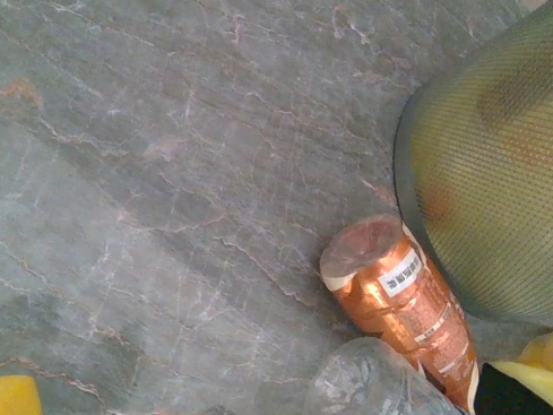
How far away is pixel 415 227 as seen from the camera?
32.6 centimetres

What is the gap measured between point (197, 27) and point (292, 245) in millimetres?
149

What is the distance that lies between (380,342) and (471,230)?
0.345 feet

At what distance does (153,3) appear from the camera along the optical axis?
0.267 metres

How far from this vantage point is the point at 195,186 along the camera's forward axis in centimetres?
25.5

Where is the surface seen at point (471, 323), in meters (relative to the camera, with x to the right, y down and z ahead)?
(0.148, 0.089, 0.345)

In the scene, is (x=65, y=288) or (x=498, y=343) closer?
(x=65, y=288)

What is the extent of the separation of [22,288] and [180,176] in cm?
10.0

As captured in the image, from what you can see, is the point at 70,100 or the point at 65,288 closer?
the point at 65,288

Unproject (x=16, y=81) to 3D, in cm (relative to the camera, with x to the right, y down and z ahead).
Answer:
(-13.2, -6.4, 21.9)

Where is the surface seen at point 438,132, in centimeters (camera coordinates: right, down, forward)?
(11.0, -5.1, 31.1)

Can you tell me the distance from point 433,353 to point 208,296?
130 mm

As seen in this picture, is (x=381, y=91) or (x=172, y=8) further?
(x=381, y=91)

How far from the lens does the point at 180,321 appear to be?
0.767 feet

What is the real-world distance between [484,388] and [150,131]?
21.0 centimetres

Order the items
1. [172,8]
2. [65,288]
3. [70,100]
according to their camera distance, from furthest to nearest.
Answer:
1. [172,8]
2. [70,100]
3. [65,288]

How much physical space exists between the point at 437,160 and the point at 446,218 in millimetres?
40

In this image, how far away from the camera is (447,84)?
1.076 ft

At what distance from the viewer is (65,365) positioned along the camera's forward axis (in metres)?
0.202

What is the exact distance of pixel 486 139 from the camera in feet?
0.930

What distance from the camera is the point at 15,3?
0.227m

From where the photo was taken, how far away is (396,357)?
0.234 metres

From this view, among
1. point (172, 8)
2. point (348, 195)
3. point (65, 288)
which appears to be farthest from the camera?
point (348, 195)
